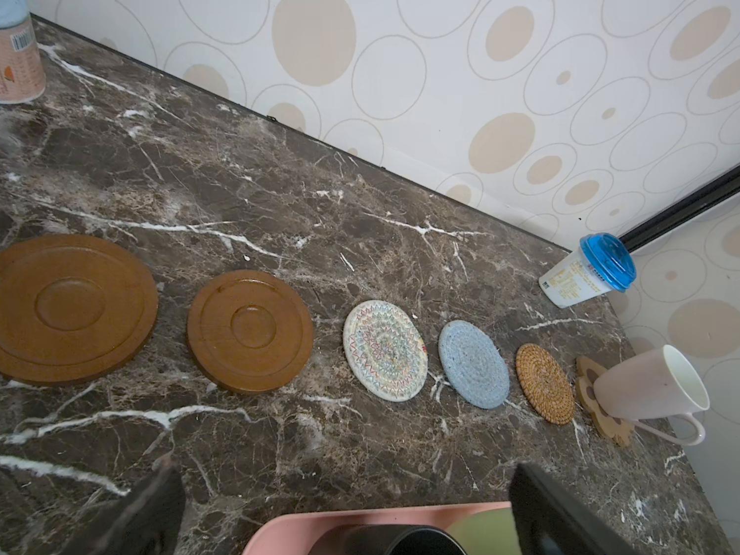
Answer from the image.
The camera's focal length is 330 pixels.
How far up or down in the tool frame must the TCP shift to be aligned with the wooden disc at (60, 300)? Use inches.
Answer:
down 0.8 inches
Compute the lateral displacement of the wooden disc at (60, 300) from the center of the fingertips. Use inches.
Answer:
left 8.0 inches
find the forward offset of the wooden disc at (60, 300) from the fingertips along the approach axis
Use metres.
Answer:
about 0.148 metres
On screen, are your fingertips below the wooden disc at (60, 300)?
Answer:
yes
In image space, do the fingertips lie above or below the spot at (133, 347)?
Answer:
below
